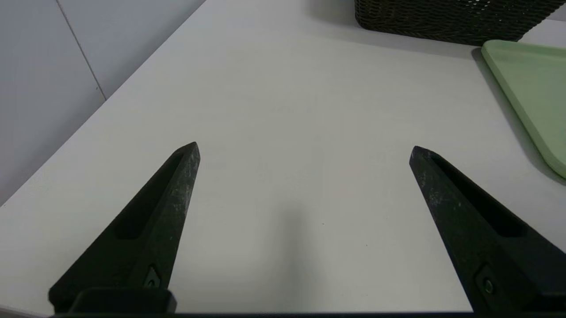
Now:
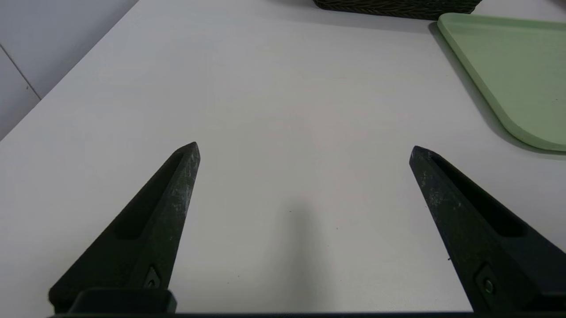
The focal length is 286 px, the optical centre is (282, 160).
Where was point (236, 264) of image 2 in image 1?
[271, 267]
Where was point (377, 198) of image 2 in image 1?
[407, 219]
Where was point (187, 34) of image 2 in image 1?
[236, 46]
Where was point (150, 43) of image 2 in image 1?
[201, 53]
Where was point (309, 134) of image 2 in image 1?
[345, 151]
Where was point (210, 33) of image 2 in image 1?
[257, 47]
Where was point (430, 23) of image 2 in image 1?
[473, 48]
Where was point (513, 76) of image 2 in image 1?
[560, 108]
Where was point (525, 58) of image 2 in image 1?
out of view
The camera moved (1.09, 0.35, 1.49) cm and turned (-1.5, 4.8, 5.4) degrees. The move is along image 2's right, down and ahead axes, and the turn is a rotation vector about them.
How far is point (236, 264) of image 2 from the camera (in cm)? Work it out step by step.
In image 1: (271, 267)
Lens distortion: small
Corrected for the turn = (271, 267) rotated by (1.5, -4.8, -5.4) degrees = (257, 261)
Shift in x = 257 - 236 = 21 px
Pixels from centre = 257 - 282 = -25 px
Depth = (focal length * move right - pixels from centre * move ahead) / shift = (286 * 1.09 - (-25) * 1.49) / 21 = (311.74 - (-37.25)) / 21 = 348.99 / 21 = 16.6 cm
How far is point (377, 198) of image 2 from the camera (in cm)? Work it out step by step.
In image 1: (407, 219)
Lens distortion: small
Corrected for the turn = (407, 219) rotated by (1.5, -4.8, -5.4) degrees = (383, 199)
Shift in x = 383 - 377 = 6 px, too small to triangulate
Depth by eye ≈ 20.7 cm
